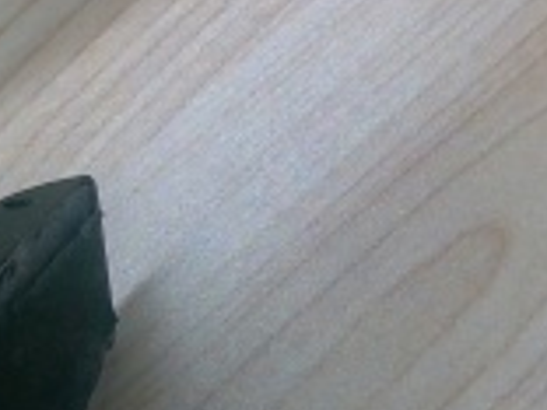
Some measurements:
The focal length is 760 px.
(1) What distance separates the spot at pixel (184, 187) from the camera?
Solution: It's about 11.3 cm away.
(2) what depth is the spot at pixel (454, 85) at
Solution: I'd say 11.7 cm.
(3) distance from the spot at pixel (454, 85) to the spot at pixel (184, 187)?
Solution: They're about 4.4 cm apart.
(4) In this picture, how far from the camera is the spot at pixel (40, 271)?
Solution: Approximately 7.7 cm.
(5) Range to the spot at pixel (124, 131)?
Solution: I'd estimate 11.8 cm.
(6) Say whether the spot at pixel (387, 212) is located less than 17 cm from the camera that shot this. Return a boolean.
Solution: True
